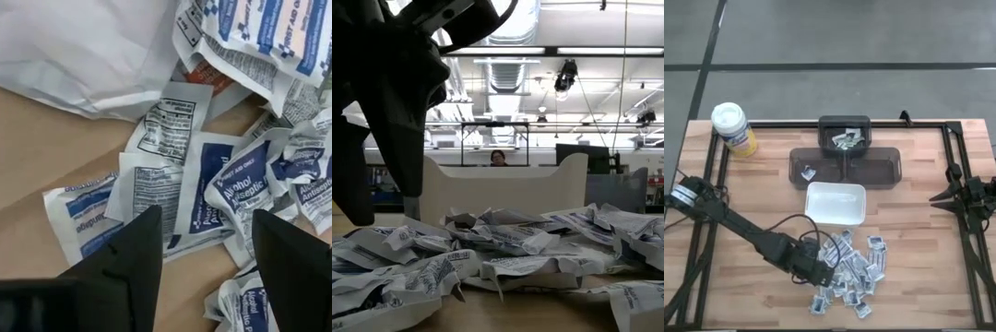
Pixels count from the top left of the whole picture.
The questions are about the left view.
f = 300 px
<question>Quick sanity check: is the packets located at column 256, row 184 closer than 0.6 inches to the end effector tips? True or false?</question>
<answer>false</answer>
